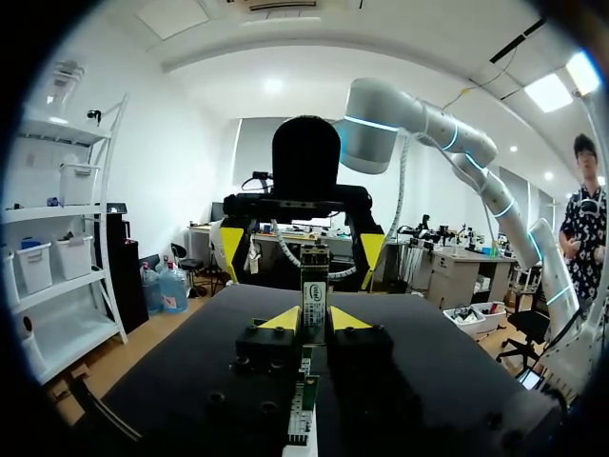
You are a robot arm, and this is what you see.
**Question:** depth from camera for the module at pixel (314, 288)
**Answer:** 10 cm

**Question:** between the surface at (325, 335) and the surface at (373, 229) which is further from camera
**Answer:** the surface at (373, 229)

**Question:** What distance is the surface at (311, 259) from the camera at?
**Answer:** 10 cm

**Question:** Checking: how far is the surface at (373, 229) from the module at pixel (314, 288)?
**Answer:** 8 cm

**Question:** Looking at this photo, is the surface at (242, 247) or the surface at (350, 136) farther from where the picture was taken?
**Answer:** the surface at (350, 136)

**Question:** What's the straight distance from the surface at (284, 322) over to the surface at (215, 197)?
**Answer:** 347 cm

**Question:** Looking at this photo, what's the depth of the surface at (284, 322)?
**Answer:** 9 cm

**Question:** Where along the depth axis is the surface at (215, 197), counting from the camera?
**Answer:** 307 cm

